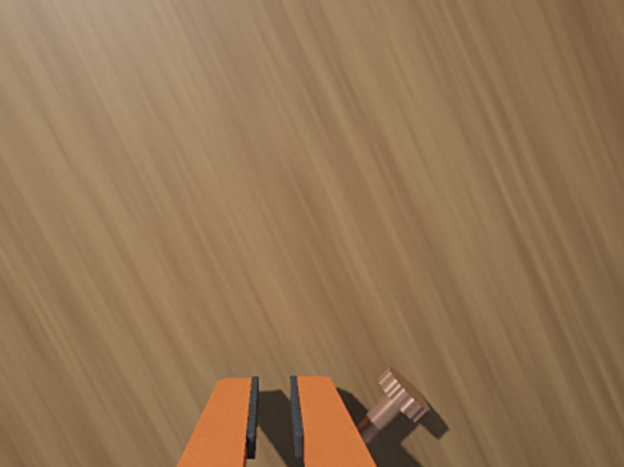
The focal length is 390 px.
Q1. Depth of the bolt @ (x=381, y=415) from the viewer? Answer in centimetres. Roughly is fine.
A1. around 9 centimetres

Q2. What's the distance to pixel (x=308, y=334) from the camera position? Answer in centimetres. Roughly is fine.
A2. around 10 centimetres

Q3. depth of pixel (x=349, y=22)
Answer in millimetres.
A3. around 85 millimetres

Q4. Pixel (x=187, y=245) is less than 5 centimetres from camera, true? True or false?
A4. false

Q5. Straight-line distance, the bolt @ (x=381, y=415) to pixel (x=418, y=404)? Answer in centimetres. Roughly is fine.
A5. around 1 centimetre

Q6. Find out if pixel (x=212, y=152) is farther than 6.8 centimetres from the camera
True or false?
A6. true

